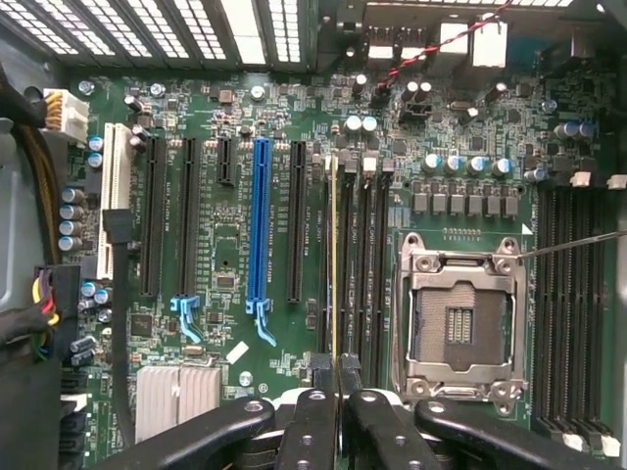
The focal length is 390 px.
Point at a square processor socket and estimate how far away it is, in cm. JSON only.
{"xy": [462, 320], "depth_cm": 21.9}
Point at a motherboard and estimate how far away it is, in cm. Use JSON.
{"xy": [320, 214], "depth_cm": 22.2}
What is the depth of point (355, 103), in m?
0.224
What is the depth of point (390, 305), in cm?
22.0
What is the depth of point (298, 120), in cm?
22.3
